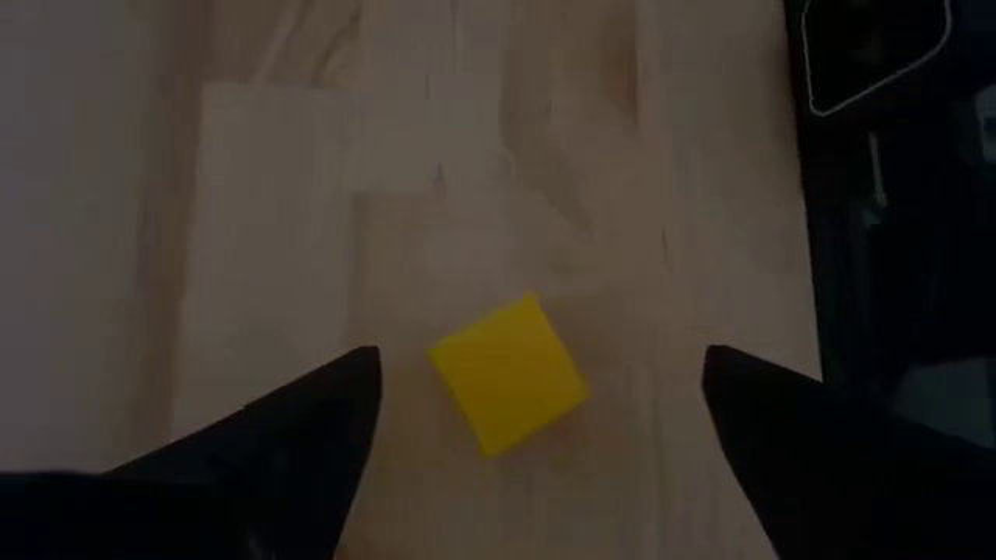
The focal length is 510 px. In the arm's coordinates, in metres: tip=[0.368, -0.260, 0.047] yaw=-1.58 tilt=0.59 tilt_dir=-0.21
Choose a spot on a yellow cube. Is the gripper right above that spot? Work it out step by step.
Yellow cube: pixel (509, 374)
Going straight down, the gripper lands at: (531, 377)
Gap right in the picture: about -0.006 m
Gap up in the picture: about 0.001 m
Picture right, in the arm's axes = (cos(yaw), sin(yaw)) = (cos(-1.58), sin(-1.58)) = (-0.009, -1.000)
Picture up, in the arm's axes = (-sin(yaw), cos(yaw)) = (1.000, -0.009)
Move = gap right * picture right + gap up * picture up = -0.006 * (-0.009, -1.000) + 0.001 * (1.000, -0.009) = (0.001, 0.006) m
Target = tip + move = (0.368, -0.260) + (0.001, 0.006) = (0.369, -0.254) m
Distance to move = sqrt(0.001^2 + 0.006^2) = 0.006 m
Lined up (within 0.02 m)? 0.006 < 0.02, so yes
